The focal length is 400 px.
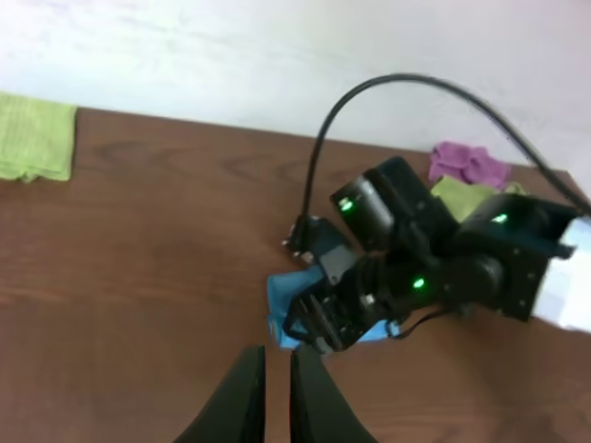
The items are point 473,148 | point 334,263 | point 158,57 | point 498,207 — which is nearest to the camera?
point 498,207

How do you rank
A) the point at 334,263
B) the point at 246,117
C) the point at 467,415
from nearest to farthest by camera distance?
the point at 334,263, the point at 467,415, the point at 246,117

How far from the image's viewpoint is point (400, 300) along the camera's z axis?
1.110 feet

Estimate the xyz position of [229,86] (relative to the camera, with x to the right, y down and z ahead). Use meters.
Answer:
(-0.116, -0.235, 0.691)

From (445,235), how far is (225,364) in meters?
0.301

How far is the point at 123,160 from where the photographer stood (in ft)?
1.980

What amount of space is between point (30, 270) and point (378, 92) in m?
0.636

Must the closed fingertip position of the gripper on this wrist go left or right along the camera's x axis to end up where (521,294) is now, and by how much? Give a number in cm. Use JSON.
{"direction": "right", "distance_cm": 15.0}

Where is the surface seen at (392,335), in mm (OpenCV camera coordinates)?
(134, 159, 564)

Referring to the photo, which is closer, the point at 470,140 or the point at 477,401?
the point at 477,401

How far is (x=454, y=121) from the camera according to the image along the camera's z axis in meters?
0.847

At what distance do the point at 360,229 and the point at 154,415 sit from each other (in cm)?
29.4

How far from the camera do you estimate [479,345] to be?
2.008ft

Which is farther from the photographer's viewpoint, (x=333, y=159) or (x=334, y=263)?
(x=333, y=159)

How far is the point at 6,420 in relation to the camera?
368 mm

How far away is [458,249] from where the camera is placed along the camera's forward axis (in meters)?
0.279

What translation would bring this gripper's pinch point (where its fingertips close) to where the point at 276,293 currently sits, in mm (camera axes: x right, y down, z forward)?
(-20, 62, 440)

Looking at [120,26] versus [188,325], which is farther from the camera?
[120,26]

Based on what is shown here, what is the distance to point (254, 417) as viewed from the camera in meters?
0.075

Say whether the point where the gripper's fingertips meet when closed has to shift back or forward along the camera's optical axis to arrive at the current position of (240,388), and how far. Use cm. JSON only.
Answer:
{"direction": "back", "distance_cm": 2.6}

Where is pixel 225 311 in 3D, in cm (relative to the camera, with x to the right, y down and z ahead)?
(-9.0, 11.6, 51.1)

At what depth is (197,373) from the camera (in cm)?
45.3

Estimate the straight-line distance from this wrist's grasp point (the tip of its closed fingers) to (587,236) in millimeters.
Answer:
238

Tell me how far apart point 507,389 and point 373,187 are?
1.442ft

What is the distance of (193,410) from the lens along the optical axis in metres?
0.429

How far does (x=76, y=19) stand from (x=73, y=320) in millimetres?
435

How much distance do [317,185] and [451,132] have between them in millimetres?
357
